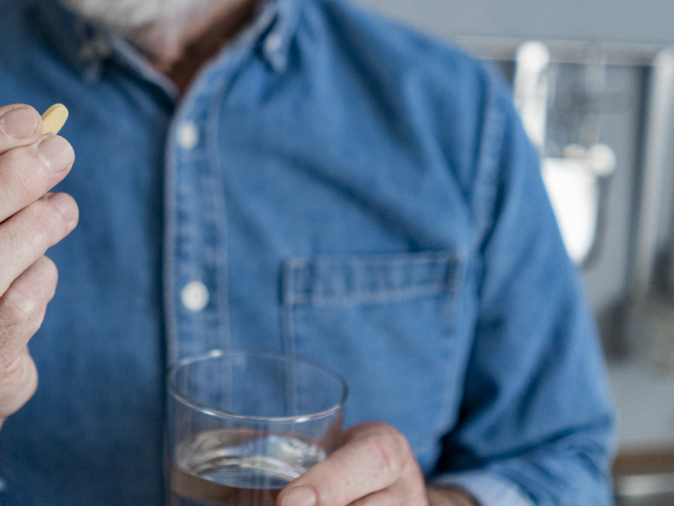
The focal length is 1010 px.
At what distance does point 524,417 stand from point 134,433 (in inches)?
12.2

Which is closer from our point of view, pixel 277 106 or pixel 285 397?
pixel 285 397

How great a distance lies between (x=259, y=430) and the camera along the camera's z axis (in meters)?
0.45

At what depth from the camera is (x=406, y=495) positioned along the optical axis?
1.72 feet

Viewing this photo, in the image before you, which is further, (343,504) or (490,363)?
(490,363)

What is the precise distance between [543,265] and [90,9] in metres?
0.41

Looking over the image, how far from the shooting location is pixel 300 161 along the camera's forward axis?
786mm

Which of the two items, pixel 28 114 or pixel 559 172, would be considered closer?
pixel 28 114

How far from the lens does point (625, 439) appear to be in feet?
4.90

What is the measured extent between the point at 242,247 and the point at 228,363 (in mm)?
252

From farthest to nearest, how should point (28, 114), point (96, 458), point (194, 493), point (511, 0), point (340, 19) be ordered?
point (511, 0), point (340, 19), point (96, 458), point (194, 493), point (28, 114)

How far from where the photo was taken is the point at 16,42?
0.76 m

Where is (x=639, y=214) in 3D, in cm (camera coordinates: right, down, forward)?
(41, -6, 148)

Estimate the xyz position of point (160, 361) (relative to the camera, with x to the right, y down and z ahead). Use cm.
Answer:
(-13, 8, 72)

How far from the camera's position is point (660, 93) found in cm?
141

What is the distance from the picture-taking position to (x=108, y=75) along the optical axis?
755 millimetres

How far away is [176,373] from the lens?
48cm

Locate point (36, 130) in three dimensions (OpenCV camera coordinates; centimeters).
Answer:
(-11, -5, 37)

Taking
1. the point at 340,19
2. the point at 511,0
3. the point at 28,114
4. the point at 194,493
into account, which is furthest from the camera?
the point at 511,0

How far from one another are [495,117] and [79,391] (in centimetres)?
40

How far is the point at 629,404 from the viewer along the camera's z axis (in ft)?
4.89

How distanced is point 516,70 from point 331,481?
104cm

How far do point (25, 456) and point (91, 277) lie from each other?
0.14 m
